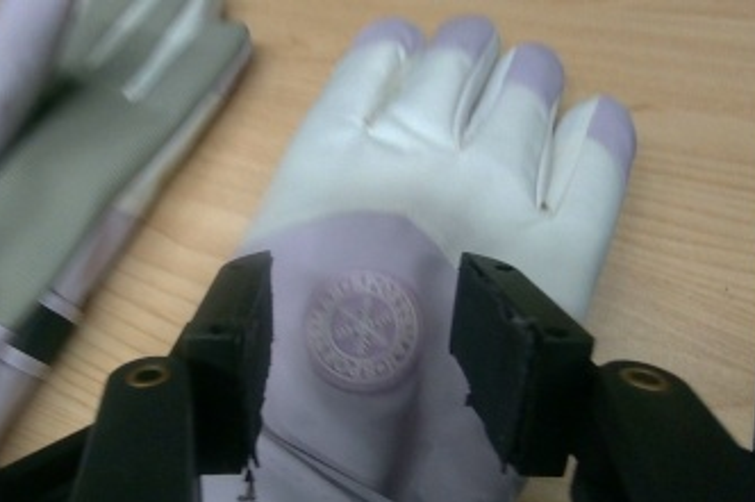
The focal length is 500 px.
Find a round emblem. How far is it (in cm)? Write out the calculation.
Location: (364, 314)
Opposite edges: (308, 330), (419, 330)
Span in pixels = 419 - 308 = 111 px
Actual span: about 3.2 cm
Depth = focal length * actual span / span in pixels = 500 * 3.2 / 111 = 14.4 cm
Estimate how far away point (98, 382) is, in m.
0.171
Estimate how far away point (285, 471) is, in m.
0.126
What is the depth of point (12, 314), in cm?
15.7
